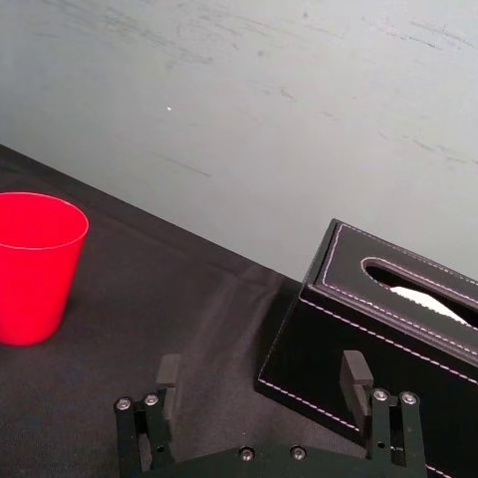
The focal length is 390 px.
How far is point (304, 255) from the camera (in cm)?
71.9
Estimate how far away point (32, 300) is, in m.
0.22
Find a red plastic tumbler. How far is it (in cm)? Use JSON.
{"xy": [26, 236], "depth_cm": 25.9}
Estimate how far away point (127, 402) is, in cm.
15.3
